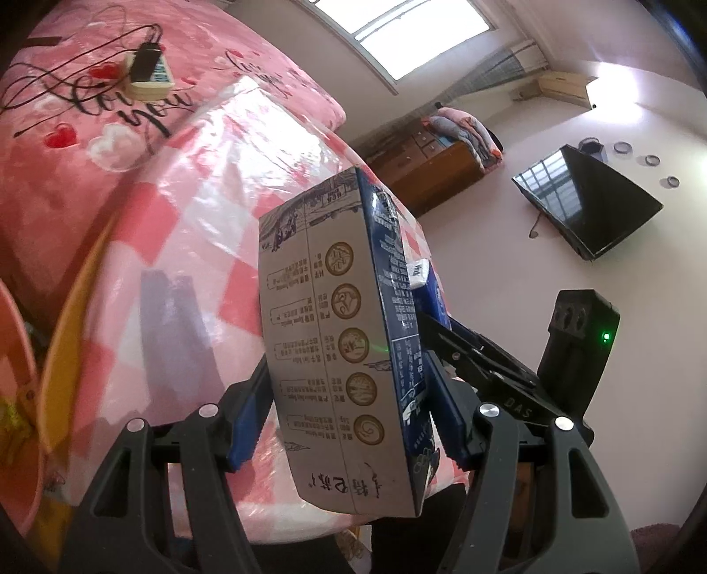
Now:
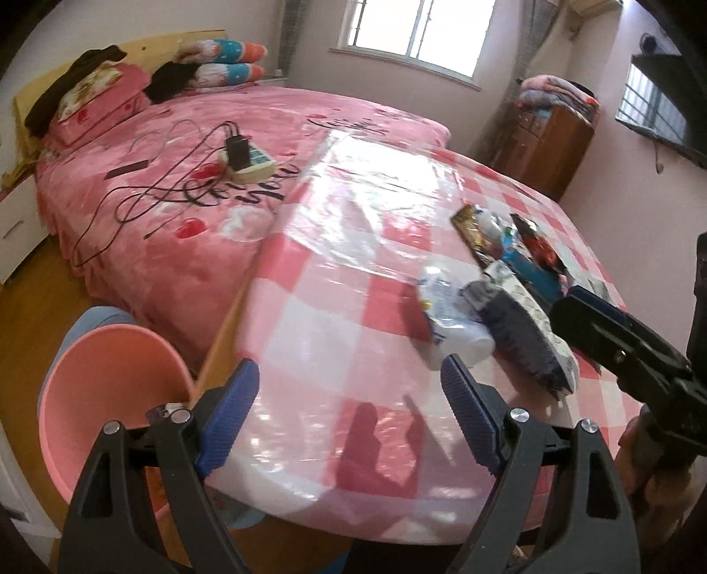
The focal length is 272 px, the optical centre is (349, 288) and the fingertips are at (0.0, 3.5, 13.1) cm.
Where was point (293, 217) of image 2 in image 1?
[171, 167]
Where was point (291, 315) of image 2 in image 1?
[146, 295]
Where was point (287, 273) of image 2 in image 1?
[150, 240]
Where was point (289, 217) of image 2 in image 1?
[166, 166]
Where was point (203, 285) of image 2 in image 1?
[53, 214]
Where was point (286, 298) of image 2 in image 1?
[144, 274]
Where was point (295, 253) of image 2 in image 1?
[163, 214]
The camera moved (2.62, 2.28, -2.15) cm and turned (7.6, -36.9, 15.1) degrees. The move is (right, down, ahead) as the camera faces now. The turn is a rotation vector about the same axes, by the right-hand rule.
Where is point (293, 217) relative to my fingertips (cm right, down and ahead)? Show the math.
Same point in image 1: (171, 167)
Lens distortion: too large to triangulate
Depth by eye ≈ 24.6 cm
Right of the camera ≈ -5.3 cm
Down from the camera ≈ -6.7 cm
Offset = (right, down, depth) - fingertips = (-5.3, -6.7, 24.6) - (0.0, 3.5, 13.1) = (-5.3, -10.2, 11.5) cm
Would closing now pinch that exact spot? no
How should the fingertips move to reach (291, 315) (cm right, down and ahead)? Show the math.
Same point in image 1: (146, 295)
Lens distortion: too large to triangulate
Depth by eye ≈ 17.8 cm
Right of the camera = (x - centre x) * depth / focal length = (291 - 349) * 17.8 / 272 = -3.8 cm
Down from the camera = (y - centre y) * depth / focal length = (315 - 288) * 17.8 / 272 = 1.8 cm
Offset = (right, down, depth) - fingertips = (-3.8, 1.8, 17.8) - (0.0, 3.5, 13.1) = (-3.8, -1.7, 4.7) cm
Would closing now pinch that exact spot? no
